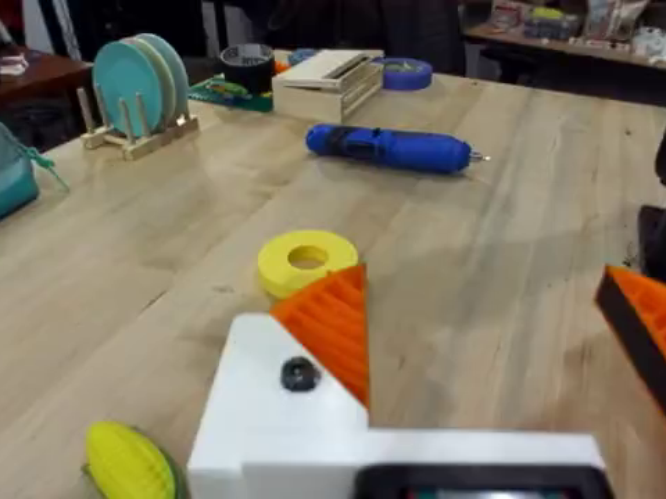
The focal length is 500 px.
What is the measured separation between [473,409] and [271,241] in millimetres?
236

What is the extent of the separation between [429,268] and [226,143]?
0.366 metres

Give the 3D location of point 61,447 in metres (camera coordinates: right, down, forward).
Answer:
(-0.168, 0.123, 0.324)

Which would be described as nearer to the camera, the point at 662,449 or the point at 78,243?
the point at 662,449

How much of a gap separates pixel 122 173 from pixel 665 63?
5.902ft

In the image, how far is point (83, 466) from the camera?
0.305 meters

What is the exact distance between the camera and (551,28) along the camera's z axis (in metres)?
1.962

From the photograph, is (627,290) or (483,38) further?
(483,38)

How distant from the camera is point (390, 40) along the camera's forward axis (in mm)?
1692

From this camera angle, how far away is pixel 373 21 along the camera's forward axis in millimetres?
1822

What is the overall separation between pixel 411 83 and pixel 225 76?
31.5 cm

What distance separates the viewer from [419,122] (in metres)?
0.759

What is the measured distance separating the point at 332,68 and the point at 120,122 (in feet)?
1.034

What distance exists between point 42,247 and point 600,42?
6.548 feet

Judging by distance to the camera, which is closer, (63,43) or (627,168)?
(627,168)

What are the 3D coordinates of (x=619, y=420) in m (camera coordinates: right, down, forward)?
(0.193, 0.115, 0.327)

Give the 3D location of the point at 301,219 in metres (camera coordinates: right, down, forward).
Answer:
(-0.032, -0.031, 0.537)

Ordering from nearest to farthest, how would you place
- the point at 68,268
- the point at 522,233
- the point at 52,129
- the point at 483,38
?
the point at 68,268 → the point at 522,233 → the point at 483,38 → the point at 52,129

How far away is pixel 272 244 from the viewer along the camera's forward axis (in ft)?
1.551

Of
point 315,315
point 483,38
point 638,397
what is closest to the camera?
point 315,315

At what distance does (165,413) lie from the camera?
1.122ft

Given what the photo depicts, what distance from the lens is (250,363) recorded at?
136 mm

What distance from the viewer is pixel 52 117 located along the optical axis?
2443 millimetres
